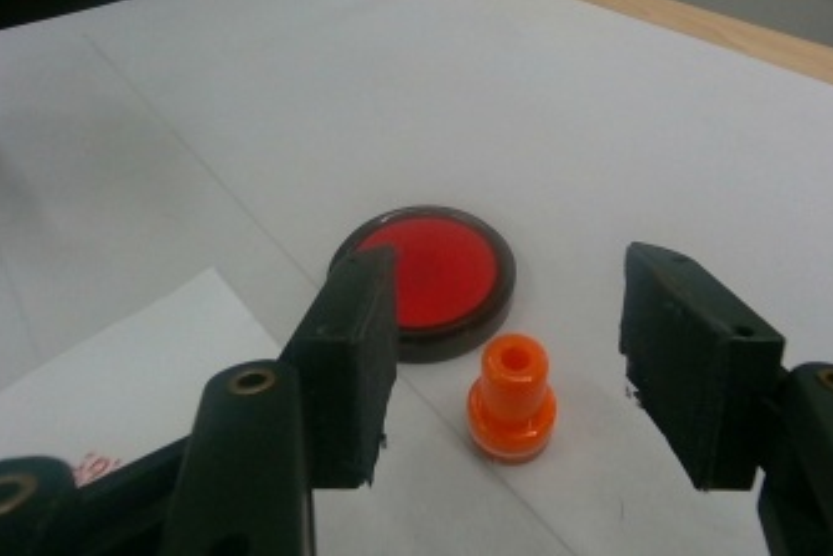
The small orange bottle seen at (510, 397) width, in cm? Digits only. 2.5
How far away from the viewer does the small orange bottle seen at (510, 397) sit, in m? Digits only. 0.143
